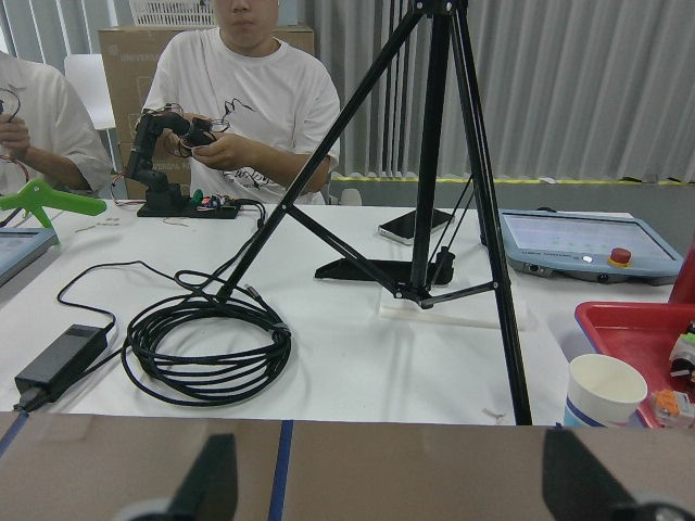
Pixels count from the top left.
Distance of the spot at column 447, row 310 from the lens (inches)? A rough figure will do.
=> approximately 29 inches
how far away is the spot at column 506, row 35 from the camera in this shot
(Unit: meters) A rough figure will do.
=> approximately 3.01 meters
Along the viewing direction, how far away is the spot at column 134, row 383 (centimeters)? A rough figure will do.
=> approximately 60 centimeters
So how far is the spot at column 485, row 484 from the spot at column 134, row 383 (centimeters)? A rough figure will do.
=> approximately 42 centimeters
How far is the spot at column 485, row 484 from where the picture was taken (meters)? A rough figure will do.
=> approximately 0.40 meters
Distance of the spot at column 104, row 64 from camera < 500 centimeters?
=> yes
